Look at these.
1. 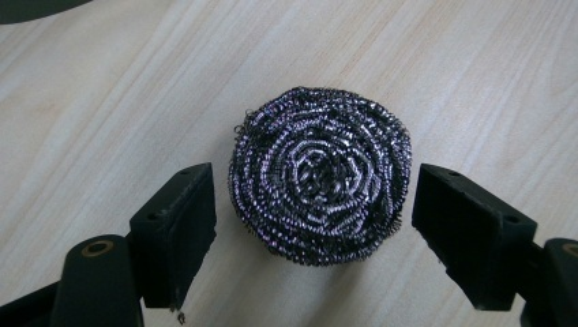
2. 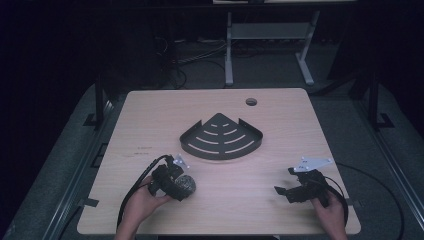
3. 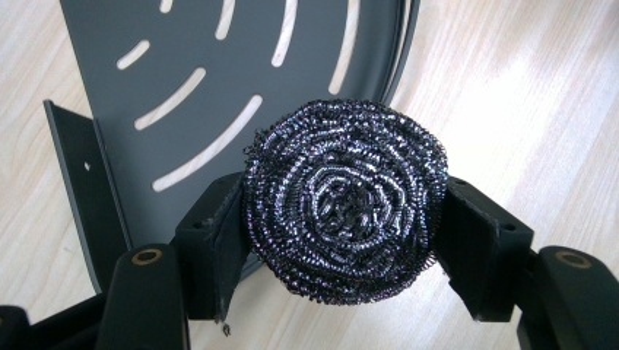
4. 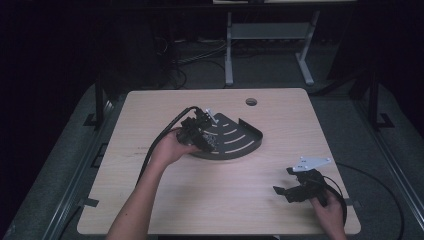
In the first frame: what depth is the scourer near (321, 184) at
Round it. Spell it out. eight centimetres
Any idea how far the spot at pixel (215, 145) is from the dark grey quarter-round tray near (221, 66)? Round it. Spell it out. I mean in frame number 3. five centimetres
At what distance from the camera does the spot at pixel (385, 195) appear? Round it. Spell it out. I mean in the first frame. nine centimetres
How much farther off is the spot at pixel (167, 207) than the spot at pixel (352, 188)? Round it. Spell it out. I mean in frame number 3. twelve centimetres
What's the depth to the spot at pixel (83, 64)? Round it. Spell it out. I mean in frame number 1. thirteen centimetres
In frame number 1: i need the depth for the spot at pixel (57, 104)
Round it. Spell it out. twelve centimetres
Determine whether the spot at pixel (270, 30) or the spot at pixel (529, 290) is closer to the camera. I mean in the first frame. the spot at pixel (529, 290)
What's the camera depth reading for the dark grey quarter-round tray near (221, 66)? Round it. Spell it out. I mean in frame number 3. twenty centimetres
